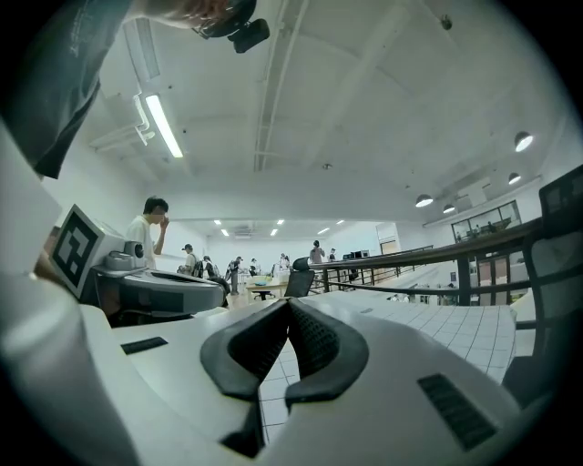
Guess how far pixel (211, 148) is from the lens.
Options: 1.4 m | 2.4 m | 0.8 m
2.4 m
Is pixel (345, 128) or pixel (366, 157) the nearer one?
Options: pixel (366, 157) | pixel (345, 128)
pixel (345, 128)
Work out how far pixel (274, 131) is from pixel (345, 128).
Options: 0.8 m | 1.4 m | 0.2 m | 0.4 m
1.4 m
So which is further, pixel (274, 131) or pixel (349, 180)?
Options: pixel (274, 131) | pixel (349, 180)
pixel (349, 180)
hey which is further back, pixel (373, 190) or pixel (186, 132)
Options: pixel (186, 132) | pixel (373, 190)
pixel (373, 190)
